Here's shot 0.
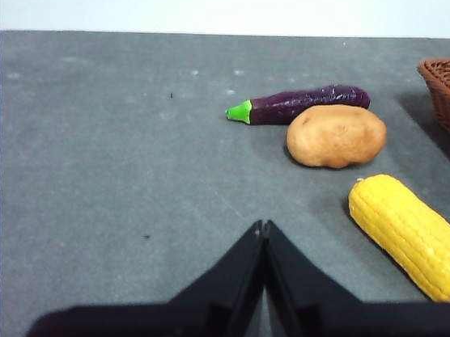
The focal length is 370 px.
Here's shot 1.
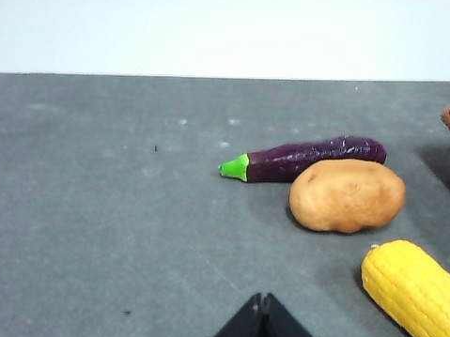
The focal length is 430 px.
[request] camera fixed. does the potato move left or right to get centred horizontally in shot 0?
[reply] left
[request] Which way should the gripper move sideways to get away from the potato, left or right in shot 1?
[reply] left
